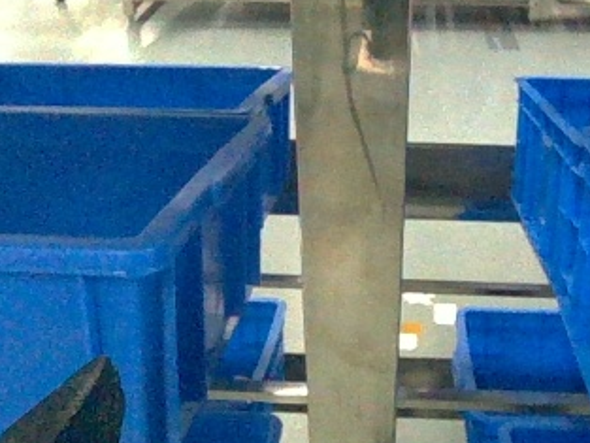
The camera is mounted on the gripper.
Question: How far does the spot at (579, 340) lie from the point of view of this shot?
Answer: ~60.1 cm.

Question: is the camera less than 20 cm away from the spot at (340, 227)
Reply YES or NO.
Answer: NO.

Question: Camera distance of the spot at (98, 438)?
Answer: ~9.6 cm.

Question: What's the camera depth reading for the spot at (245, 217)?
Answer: ~68.3 cm.

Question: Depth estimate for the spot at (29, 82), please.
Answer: ~109.0 cm.

